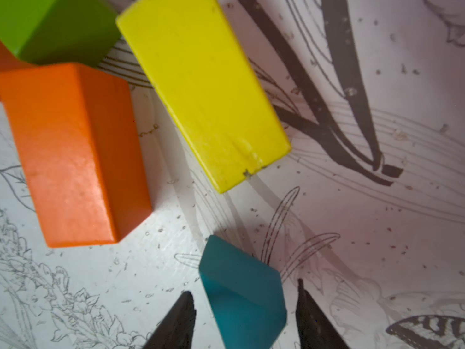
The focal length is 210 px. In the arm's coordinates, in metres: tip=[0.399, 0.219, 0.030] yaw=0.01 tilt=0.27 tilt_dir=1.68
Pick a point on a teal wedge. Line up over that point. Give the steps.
Teal wedge: pixel (242, 311)
Going straight down, the gripper lands at: (244, 304)
Offset right in the image ≈ -0.001 m
Offset up in the image ≈ 0.005 m (measured in the arm's xy plane; from this camera angle, the point appears below the landing spot)
Image right, in the arm's axes = (cos(yaw), sin(yaw)) = (cos(0.01), sin(0.01)) = (1.000, 0.010)
Image up, in the arm's axes = (-sin(yaw), cos(yaw)) = (-0.010, 1.000)
Move = offset right × image right + offset up × image up = -0.001 × (1.000, 0.010) + 0.005 × (-0.010, 1.000) = (-0.001, 0.005) m
Goal = tip + move = (0.399, 0.219) + (-0.001, 0.005) = (0.398, 0.224) m
Distance to move = √((-0.001)² + 0.005²) = 0.005 m
Lined up to begin with (within 0.02 m)? 0.005 < 0.02, so yes
